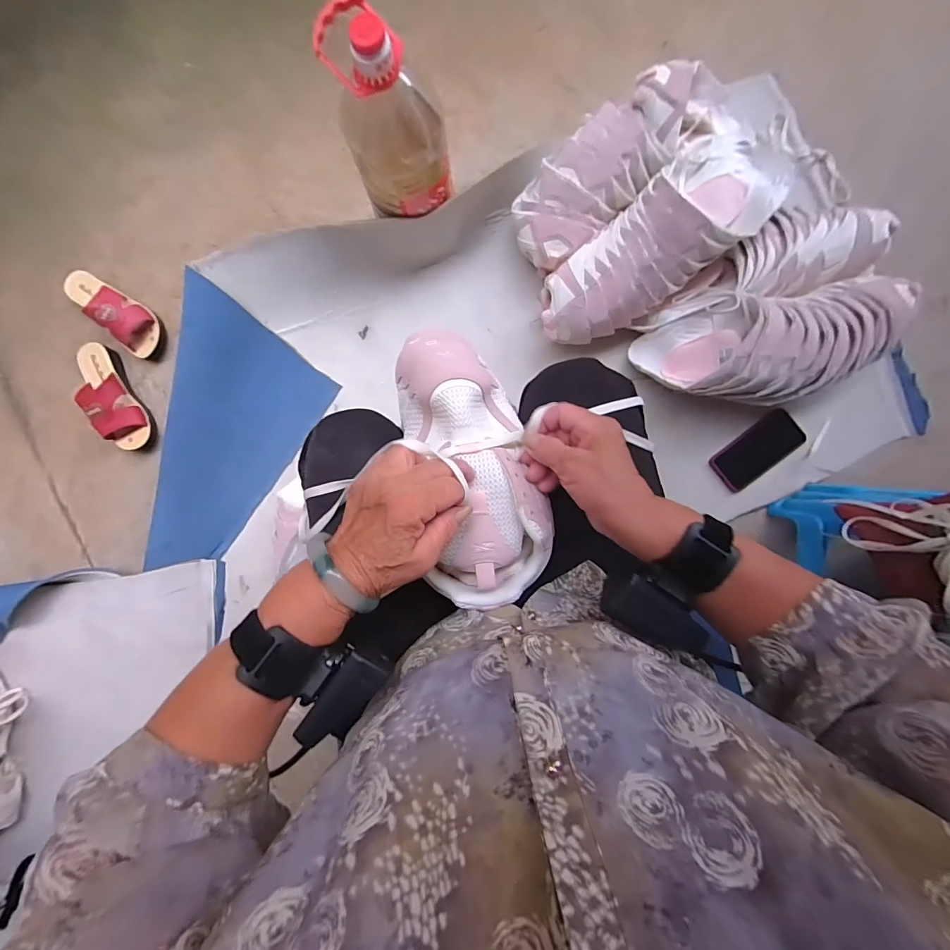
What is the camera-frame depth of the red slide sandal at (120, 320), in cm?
80.4
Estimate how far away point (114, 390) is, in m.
0.766
